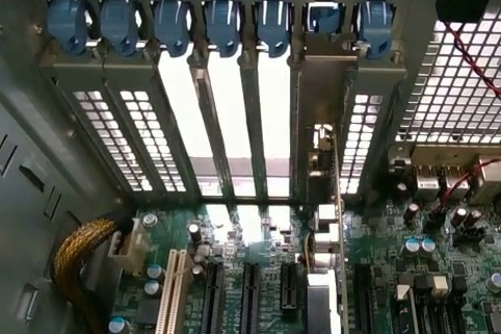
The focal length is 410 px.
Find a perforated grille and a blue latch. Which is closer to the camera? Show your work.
Perforated grille: at (99, 113), depth ≈ 18.8 cm
Blue latch: at (170, 27), depth ≈ 15.8 cm
Comparison: 15.8 < 18.8
Answer: blue latch
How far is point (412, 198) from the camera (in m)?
0.258
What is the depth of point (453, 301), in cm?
21.8
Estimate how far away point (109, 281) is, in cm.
22.2
